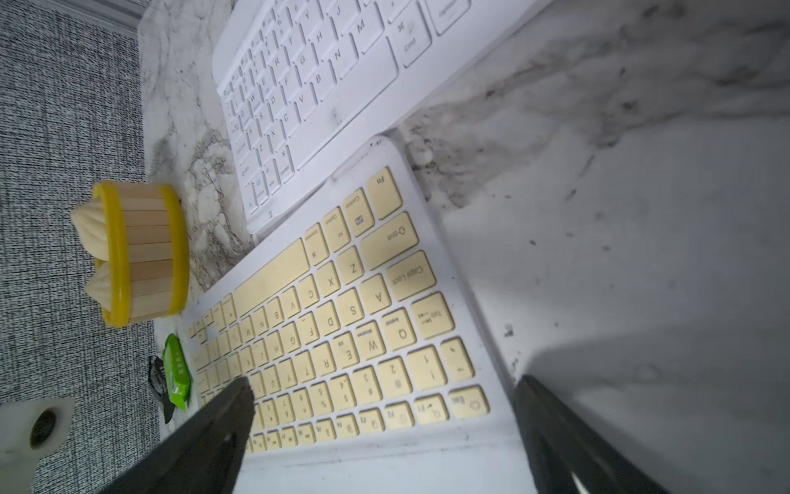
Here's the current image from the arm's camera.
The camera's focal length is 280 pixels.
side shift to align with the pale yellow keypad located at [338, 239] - 0.024 meters left
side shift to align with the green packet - 0.244 meters left
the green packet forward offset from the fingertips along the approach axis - 0.157 meters
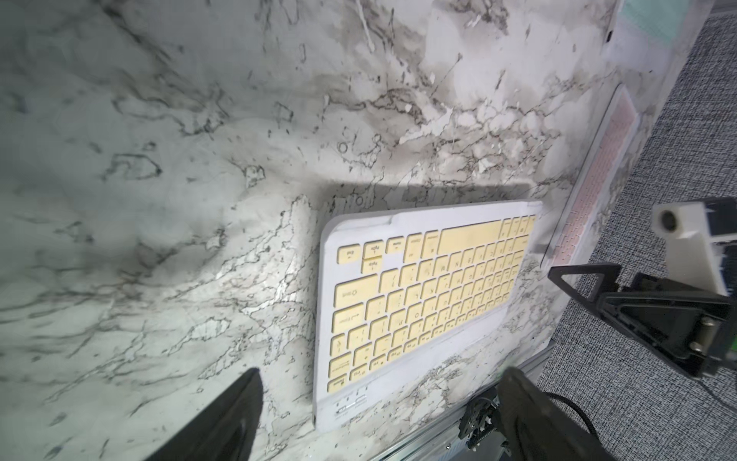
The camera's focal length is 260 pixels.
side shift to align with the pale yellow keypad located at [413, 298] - 0.027 meters right
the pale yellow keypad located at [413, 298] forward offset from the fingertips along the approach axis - 0.087 meters
